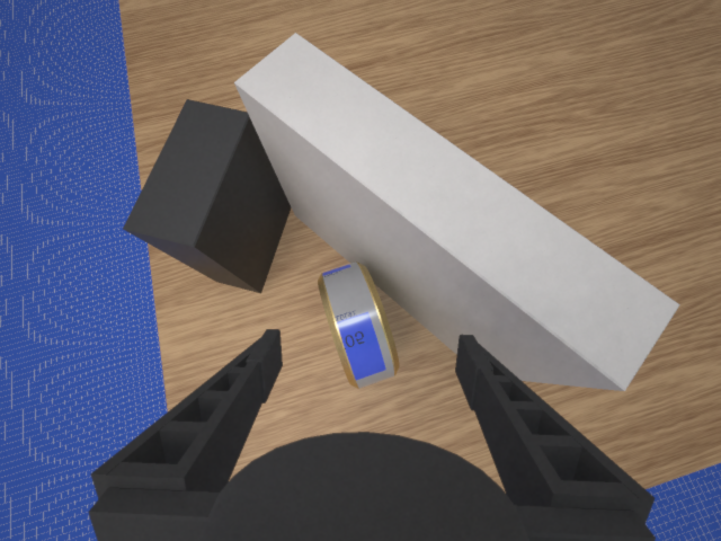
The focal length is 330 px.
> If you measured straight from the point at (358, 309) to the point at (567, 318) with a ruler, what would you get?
4 inches
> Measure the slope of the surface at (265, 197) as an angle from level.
90°
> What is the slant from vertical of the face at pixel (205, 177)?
90°
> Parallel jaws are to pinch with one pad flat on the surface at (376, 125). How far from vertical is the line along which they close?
0°
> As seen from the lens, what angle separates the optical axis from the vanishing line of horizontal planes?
74°
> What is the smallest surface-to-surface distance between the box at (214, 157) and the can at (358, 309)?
2 inches
